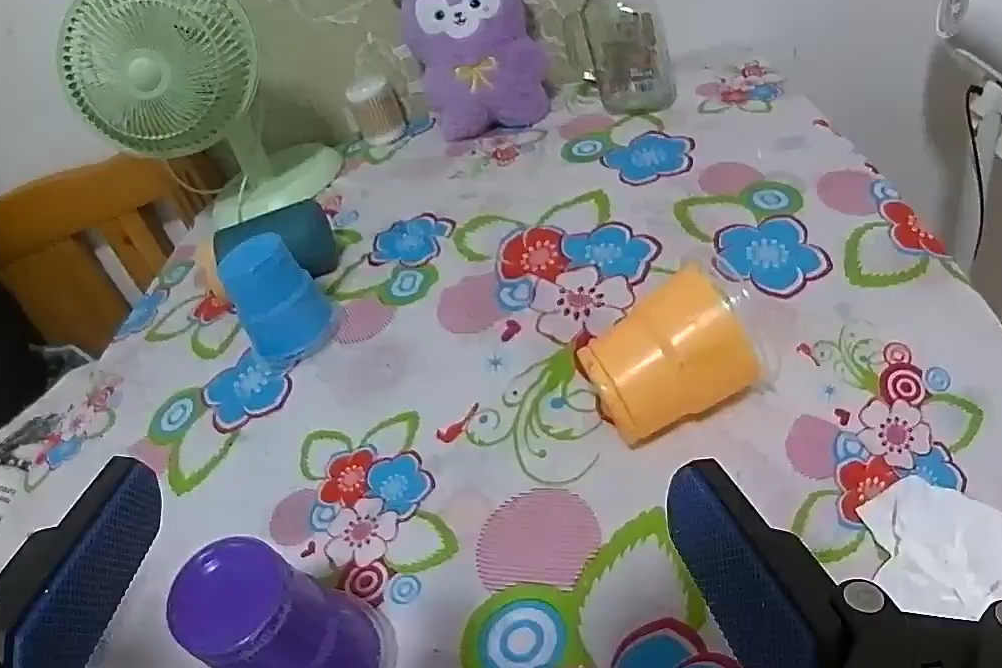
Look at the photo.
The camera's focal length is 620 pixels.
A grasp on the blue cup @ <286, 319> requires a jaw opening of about 5.9 centimeters.
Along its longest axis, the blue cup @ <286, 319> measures 9.2 centimeters.
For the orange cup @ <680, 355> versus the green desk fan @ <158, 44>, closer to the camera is the orange cup.
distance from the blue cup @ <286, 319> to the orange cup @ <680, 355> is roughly 26.7 centimeters
